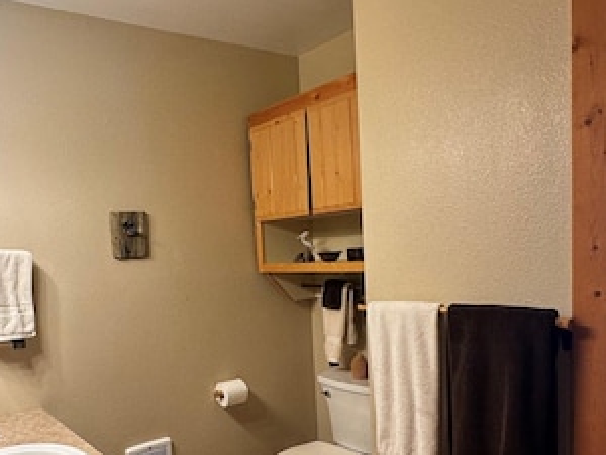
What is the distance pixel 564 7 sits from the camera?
145 cm

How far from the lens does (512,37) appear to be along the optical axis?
1530mm

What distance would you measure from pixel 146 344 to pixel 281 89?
4.85 ft

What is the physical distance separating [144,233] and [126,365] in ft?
1.92

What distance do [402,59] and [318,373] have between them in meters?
1.60

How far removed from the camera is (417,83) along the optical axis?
67.2 inches

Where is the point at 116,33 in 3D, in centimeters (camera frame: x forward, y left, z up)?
(221, 80, 80)

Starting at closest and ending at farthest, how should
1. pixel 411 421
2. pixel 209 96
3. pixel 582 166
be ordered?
pixel 582 166 < pixel 411 421 < pixel 209 96

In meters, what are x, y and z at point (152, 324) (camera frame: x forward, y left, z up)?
(2.22, 0.69, -0.44)

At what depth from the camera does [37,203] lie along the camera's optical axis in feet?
6.33

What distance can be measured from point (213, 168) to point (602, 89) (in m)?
1.58

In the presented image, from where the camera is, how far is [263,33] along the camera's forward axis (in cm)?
253

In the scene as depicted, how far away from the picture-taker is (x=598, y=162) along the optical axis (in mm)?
1363

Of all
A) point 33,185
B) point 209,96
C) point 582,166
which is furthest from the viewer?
point 209,96

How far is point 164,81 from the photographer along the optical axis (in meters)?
2.35

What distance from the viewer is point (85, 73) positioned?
211 cm

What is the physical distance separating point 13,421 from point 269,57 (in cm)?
207

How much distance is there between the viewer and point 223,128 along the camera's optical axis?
8.36ft

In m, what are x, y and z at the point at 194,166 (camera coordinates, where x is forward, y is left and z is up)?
(2.43, 0.52, 0.27)

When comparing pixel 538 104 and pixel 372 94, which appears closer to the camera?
pixel 538 104

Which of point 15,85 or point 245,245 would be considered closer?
point 15,85

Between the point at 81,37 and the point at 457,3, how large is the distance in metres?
1.41

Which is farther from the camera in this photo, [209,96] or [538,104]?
[209,96]
